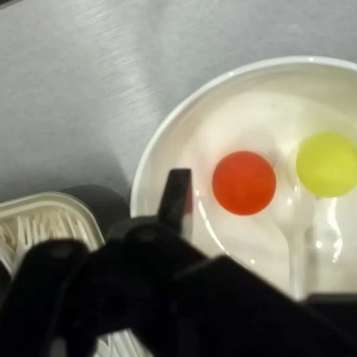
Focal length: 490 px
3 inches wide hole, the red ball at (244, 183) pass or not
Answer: yes
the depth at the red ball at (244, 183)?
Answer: Maybe 11.6 inches.
